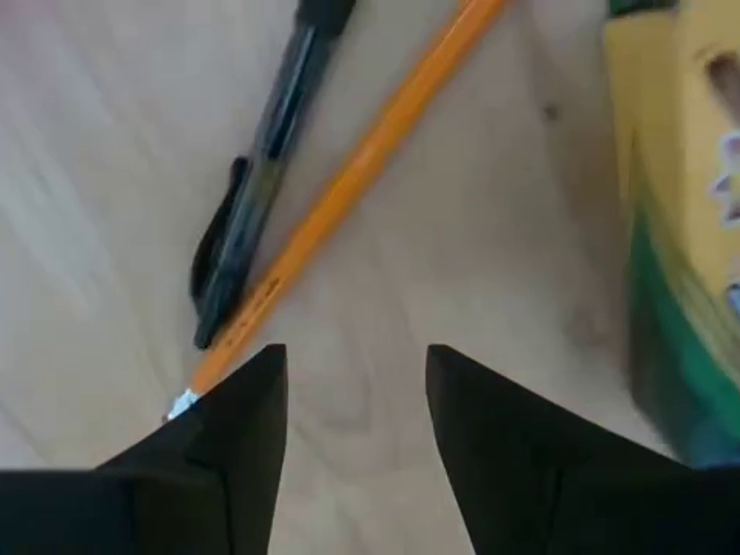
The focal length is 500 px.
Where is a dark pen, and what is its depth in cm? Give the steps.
Pixel: (262, 147)
Edge pixels: (236, 158), (282, 176)
Span in the image = √((282 − 236)² + (176 − 158)²) = 49 px
Actual span ≈ 1.3 cm
Depth = focal length × actual span ÷ span in the image = 500 × 1.3 ÷ 49 = 13.3 cm
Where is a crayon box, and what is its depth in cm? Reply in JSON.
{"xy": [719, 232], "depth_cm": 9.3}
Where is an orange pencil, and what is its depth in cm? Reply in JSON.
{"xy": [341, 201], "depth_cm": 12.7}
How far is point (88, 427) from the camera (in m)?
0.168
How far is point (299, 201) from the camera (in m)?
0.130
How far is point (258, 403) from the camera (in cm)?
7.7
